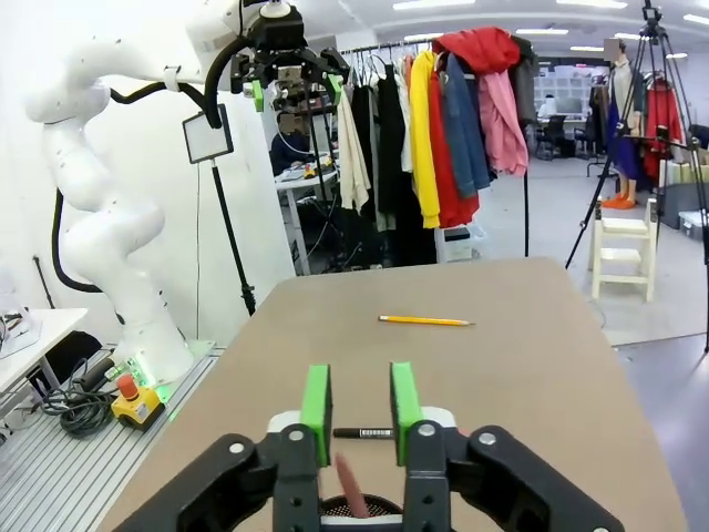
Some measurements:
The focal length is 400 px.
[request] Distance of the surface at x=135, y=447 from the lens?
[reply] 0.63 meters
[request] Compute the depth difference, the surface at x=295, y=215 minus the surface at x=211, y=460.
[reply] 3.21 meters
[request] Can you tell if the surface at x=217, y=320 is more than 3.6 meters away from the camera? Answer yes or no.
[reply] No
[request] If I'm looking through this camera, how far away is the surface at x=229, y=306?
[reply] 1.84 meters
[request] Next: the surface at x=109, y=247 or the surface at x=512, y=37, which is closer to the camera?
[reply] The surface at x=109, y=247
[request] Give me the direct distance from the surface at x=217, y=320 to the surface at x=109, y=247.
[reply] 1.16 meters
